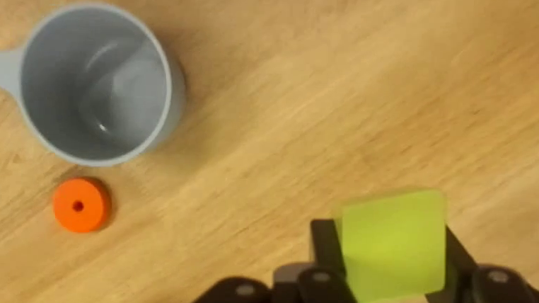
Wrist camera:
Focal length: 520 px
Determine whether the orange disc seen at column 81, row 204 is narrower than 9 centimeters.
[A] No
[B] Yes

[B] Yes

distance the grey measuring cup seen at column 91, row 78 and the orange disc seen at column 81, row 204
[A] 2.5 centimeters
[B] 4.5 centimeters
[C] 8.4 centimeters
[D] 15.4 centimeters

[C] 8.4 centimeters

